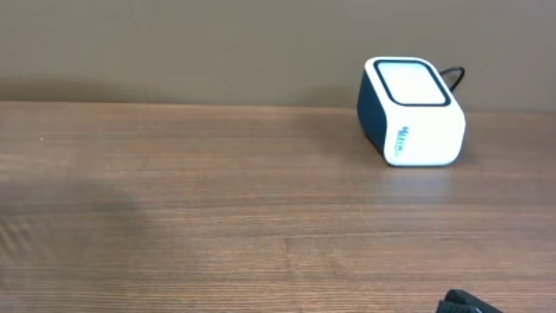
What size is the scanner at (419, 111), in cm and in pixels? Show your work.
Real size ≈ 11.4 cm
Edges: (357, 111), (463, 111)
Size in pixels = 463 - 357 = 106 px
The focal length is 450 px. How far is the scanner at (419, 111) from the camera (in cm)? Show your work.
Distance from the camera = focal length * real size / size in pixels = 450 * 11.4 / 106 = 48.4 cm
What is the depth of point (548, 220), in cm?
42.1
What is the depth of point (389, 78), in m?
0.517
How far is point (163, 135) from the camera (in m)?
0.544
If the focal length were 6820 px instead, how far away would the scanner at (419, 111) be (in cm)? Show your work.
Distance from the camera = focal length * real size / size in pixels = 6820 * 11.4 / 106 = 733.5 cm
